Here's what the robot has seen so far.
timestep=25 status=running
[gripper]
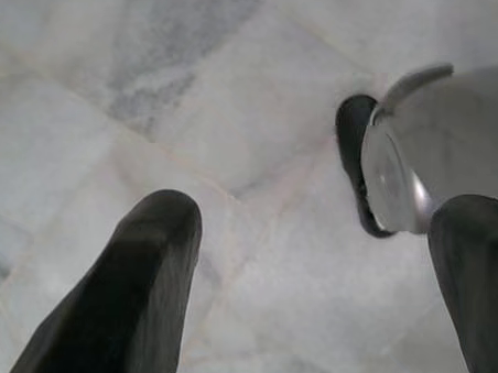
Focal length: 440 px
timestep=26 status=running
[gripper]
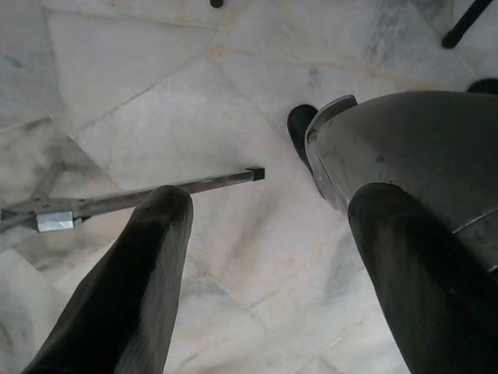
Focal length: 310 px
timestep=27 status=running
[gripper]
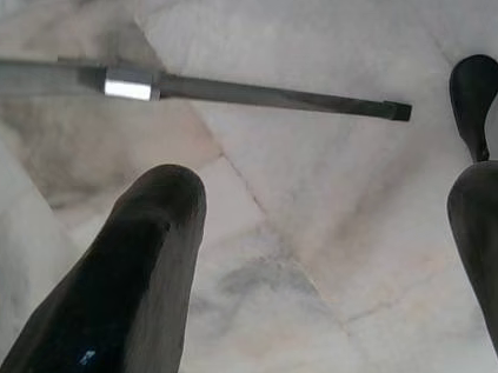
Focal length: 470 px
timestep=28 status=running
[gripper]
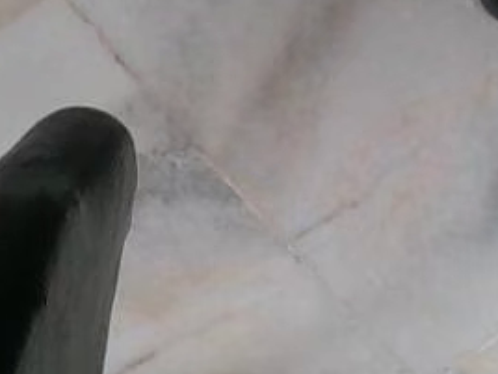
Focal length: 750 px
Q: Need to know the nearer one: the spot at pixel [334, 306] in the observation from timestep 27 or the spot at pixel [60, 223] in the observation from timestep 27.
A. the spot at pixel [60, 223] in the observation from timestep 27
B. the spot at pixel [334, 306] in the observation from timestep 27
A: B
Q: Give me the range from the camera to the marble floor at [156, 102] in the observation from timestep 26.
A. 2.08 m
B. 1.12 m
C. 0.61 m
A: C
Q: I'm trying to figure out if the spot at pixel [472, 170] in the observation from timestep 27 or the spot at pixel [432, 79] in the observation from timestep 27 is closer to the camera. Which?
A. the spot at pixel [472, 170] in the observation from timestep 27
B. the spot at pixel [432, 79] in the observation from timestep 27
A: A
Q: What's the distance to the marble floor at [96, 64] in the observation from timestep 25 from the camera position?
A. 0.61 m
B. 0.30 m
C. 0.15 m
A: A
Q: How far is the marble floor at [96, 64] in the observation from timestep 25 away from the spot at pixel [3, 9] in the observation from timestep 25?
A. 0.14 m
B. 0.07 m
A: A
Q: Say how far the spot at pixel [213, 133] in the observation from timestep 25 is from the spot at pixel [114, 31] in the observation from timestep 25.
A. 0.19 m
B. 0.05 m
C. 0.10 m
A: A
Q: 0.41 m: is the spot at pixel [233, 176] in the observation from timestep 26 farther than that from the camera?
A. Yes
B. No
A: A
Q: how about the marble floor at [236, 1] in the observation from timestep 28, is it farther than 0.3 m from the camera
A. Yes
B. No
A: A
